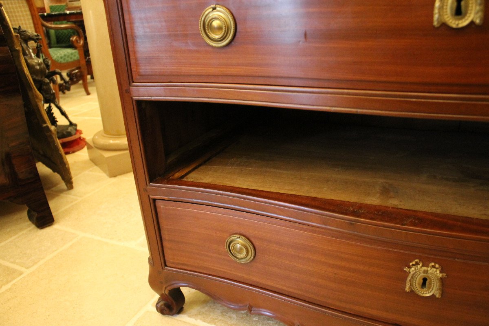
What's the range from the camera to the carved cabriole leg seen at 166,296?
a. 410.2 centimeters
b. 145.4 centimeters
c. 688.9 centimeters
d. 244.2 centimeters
b

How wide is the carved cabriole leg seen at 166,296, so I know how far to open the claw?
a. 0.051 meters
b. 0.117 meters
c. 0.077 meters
c

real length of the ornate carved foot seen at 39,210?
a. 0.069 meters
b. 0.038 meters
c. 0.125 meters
c

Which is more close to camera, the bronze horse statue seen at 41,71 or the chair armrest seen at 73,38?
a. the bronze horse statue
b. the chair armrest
a

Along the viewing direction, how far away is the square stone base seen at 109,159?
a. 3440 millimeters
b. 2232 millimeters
b

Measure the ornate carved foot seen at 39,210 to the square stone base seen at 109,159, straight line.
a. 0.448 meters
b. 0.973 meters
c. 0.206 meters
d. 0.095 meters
a

